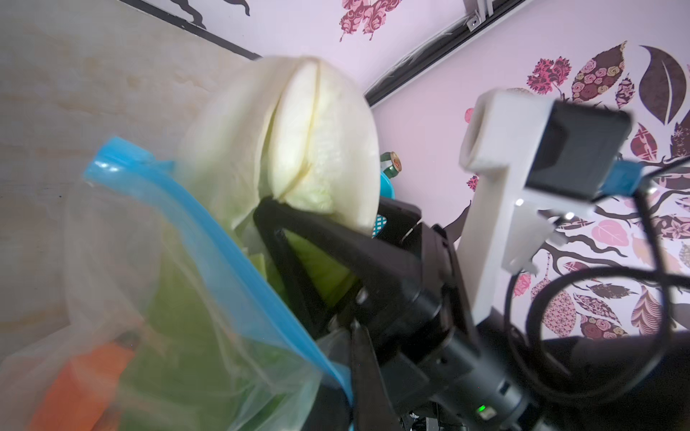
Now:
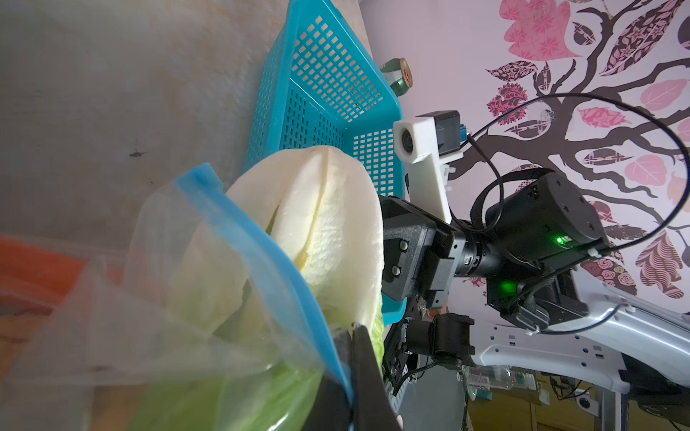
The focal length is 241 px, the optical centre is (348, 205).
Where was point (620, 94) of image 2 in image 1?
hidden
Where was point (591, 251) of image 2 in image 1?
moved
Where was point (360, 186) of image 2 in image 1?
moved
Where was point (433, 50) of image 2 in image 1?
[420, 145]
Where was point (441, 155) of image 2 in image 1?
moved
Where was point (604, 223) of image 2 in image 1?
[589, 283]
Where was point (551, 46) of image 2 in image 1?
hidden
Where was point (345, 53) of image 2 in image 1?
hidden
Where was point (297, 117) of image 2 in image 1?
hidden
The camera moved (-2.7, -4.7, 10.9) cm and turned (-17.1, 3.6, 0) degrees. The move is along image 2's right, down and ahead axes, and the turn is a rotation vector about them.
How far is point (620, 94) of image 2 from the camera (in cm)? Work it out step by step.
In image 1: hidden, so can't triangulate
Depth ~ 47.4 cm
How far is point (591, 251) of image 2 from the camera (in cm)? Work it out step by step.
In image 1: it moved, so can't triangulate
Depth ~ 19.3 cm
